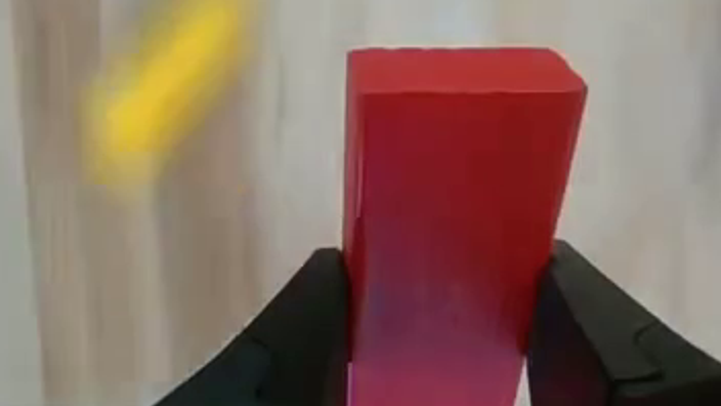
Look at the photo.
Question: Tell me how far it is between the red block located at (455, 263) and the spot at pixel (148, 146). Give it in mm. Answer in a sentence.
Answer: It comes to 166mm.

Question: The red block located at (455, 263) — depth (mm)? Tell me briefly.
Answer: Maybe 91mm.

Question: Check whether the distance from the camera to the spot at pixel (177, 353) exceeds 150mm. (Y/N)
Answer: Y

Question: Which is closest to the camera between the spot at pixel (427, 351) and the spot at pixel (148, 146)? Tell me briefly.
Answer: Closer: the spot at pixel (427, 351)

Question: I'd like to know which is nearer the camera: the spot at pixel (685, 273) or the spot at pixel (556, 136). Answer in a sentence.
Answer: That would be the spot at pixel (556, 136).

